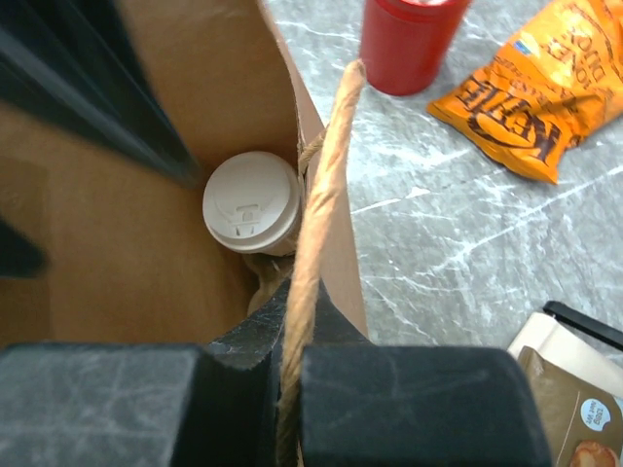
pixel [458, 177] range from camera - 0.461 m
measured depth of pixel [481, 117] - 0.428 m
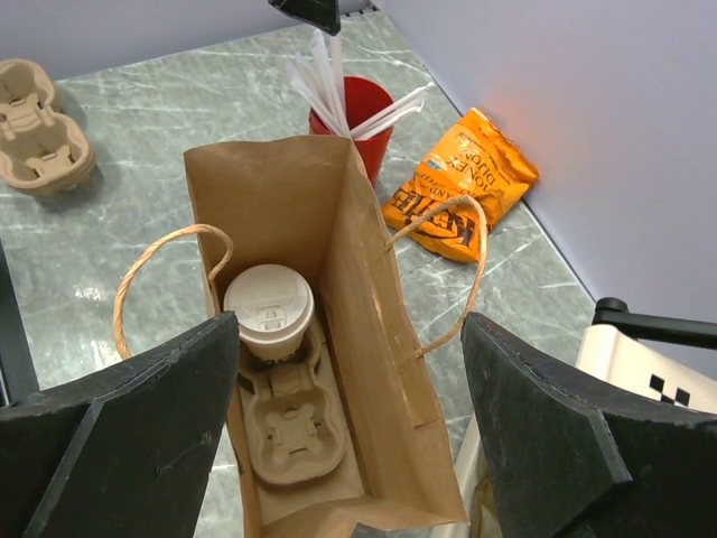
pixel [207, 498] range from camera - 0.480 m
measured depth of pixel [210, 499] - 0.481 m
